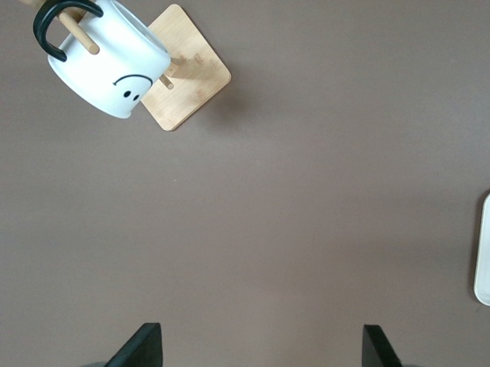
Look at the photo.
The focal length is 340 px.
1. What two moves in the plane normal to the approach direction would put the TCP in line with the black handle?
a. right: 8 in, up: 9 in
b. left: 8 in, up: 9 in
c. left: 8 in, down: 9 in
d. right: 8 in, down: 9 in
b
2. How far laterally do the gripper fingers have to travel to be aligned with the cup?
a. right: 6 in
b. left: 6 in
b
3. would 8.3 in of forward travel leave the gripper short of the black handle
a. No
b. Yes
a
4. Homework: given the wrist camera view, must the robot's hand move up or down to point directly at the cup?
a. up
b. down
a
